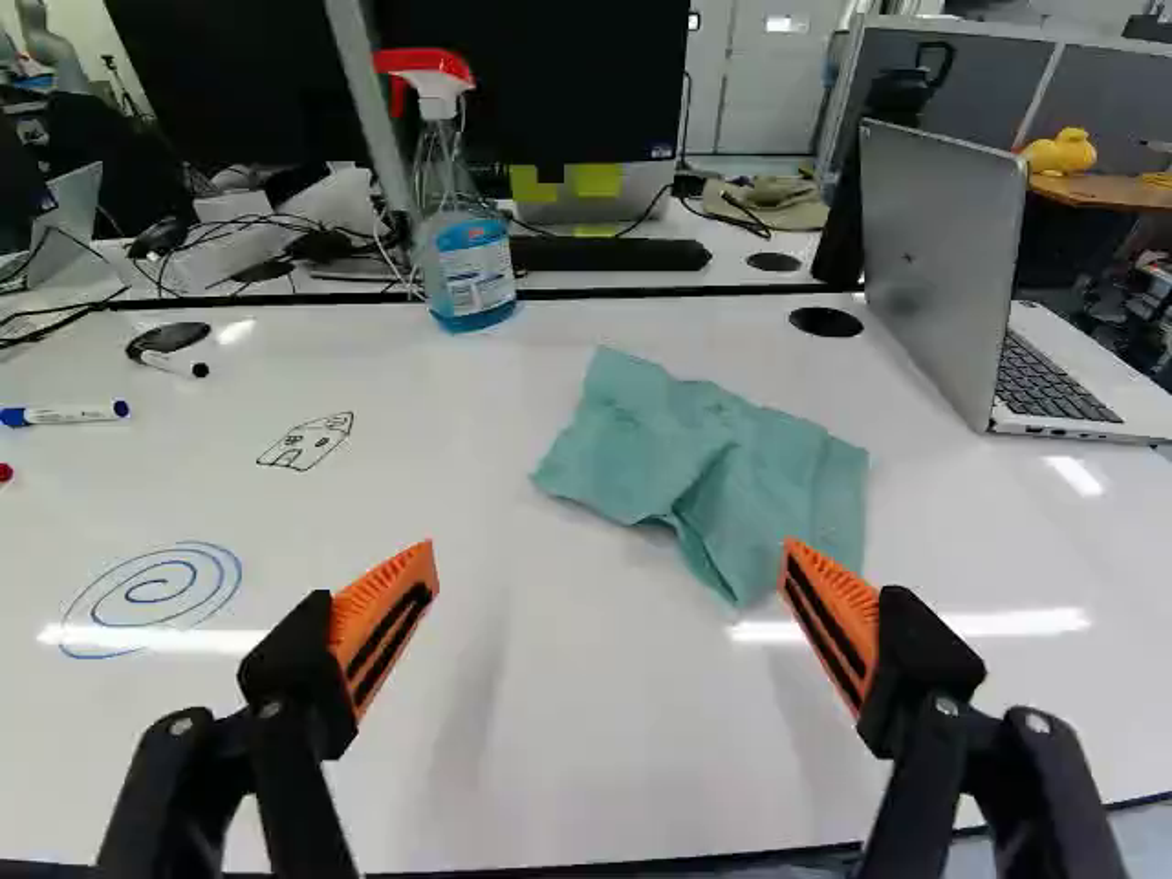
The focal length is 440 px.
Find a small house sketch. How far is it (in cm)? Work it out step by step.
Position in the image: (308, 440)
Edge pixels: (276, 468), (347, 412)
Size in the image = sqrt((347 - 276)^2 + (468 - 412)^2) = 90 px
Physical size: about 7.7 cm
Distance from the camera = focal length * physical size / size in the image = 440 * 7.7 / 90 = 37.6 cm
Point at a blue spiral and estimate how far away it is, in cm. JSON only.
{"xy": [151, 597], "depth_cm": 26.5}
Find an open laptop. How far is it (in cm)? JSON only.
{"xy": [940, 266], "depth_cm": 38.5}
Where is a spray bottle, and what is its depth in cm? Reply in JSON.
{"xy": [469, 273], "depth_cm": 50.6}
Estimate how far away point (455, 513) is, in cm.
31.9
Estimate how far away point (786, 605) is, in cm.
26.0
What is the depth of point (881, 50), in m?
1.415
